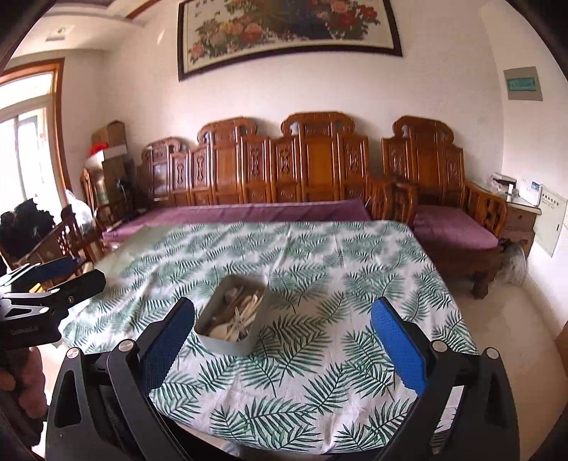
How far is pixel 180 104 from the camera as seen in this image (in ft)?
4.895

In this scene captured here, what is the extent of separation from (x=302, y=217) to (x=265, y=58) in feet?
4.144

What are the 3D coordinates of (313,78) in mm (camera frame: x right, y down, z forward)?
(223, -1164, 1256)

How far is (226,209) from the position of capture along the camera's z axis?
60.44 inches

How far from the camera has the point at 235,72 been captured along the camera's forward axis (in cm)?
131.4

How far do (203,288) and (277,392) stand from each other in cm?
37.7

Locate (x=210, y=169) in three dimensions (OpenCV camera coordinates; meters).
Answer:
(-0.582, -0.565, 1.629)

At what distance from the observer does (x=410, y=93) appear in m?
1.133

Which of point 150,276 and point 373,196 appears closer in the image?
point 150,276

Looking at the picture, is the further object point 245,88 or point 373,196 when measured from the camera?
point 245,88

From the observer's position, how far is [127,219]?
1.600m

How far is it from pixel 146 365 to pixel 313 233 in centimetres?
79.8

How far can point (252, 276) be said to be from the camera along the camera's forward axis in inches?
21.61

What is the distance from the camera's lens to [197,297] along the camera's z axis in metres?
0.556

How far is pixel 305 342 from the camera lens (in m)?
0.412

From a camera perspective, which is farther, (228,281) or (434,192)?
(434,192)

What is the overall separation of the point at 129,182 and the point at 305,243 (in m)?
1.836

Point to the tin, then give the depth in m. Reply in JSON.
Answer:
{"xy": [227, 346], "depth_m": 0.372}
